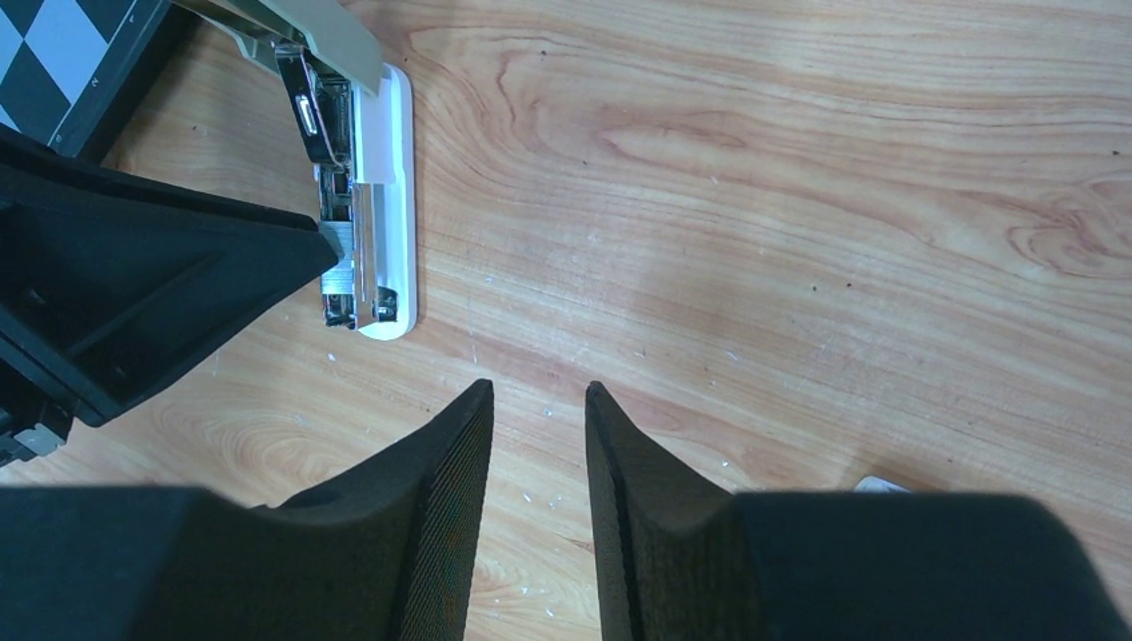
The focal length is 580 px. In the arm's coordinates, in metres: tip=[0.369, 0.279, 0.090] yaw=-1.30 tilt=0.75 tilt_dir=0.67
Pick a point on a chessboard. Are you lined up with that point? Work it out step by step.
Chessboard: pixel (84, 47)
Going straight down, the gripper lands at: (608, 338)
Error right in the picture ≈ -0.221 m
Error up in the picture ≈ 0.114 m
Picture right, in the arm's axes = (cos(yaw), sin(yaw)) = (cos(-1.30), sin(-1.30)) = (0.267, -0.964)
Picture up, in the arm's axes = (-sin(yaw), cos(yaw)) = (0.964, 0.267)
Move = error right * picture right + error up * picture up = -0.221 * (0.267, -0.964) + 0.114 * (0.964, 0.267) = (0.051, 0.243) m
New position = tip + move = (0.369, 0.279) + (0.051, 0.243) = (0.420, 0.522) m
Length of the move = sqrt(0.051^2 + 0.243^2) = 0.248 m
Lined up (within 0.02 m)? 0.248 >= 0.02, so no
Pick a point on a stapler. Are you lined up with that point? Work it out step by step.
Stapler: pixel (301, 36)
Going straight down, the gripper lands at: (608, 338)
Error right in the picture ≈ -0.080 m
Error up in the picture ≈ 0.097 m
Picture right, in the arm's axes = (cos(yaw), sin(yaw)) = (cos(-1.30), sin(-1.30)) = (0.267, -0.964)
Picture up, in the arm's axes = (-sin(yaw), cos(yaw)) = (0.964, 0.267)
Move = error right * picture right + error up * picture up = -0.080 * (0.267, -0.964) + 0.097 * (0.964, 0.267) = (0.072, 0.103) m
New position = tip + move = (0.369, 0.279) + (0.072, 0.103) = (0.441, 0.382) m
Length of the move = sqrt(0.072^2 + 0.103^2) = 0.126 m
Lined up (within 0.02 m)? 0.126 >= 0.02, so no
